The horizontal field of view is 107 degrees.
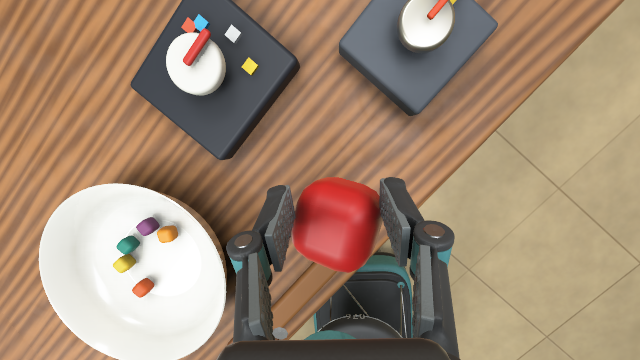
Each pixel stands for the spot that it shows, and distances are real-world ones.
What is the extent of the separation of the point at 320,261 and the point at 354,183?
5.5 cm

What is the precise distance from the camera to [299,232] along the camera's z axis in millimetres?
146

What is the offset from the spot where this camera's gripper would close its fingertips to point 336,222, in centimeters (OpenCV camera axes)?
(0.0, 0.7, -0.1)

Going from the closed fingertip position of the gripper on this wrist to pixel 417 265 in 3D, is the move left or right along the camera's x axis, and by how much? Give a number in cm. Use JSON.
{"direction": "right", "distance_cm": 2.7}

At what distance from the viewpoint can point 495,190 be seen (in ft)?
3.31

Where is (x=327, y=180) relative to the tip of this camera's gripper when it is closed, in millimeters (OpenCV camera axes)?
(-4, -17, 17)

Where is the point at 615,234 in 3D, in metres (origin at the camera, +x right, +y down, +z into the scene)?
(1.249, 0.230, 1.004)

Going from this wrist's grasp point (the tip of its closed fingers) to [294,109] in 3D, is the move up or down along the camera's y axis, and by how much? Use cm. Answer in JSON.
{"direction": "up", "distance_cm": 10.0}

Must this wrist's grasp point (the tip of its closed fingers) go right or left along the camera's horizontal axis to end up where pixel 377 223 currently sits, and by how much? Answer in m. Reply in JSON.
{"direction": "right", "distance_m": 0.025}

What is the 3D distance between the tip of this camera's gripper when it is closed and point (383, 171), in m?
0.16

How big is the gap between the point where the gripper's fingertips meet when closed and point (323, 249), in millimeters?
25

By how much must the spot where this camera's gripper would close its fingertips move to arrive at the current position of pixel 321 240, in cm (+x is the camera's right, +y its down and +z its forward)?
(-0.8, 1.8, 0.4)

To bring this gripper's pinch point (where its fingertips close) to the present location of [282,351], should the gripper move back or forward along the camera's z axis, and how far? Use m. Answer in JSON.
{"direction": "back", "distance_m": 0.103}

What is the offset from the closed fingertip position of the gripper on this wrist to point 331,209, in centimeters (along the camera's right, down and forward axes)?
(-0.3, -0.1, 0.1)

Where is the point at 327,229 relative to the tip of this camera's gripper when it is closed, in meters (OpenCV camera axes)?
(-0.005, 0.011, 0.002)

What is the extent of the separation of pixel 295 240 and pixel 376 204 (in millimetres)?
55

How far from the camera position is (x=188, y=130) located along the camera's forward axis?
26.0 cm

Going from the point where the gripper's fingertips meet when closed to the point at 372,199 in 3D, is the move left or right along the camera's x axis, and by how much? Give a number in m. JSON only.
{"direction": "right", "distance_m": 0.022}

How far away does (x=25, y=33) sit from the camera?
0.934 feet

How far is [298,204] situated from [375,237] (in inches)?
2.02
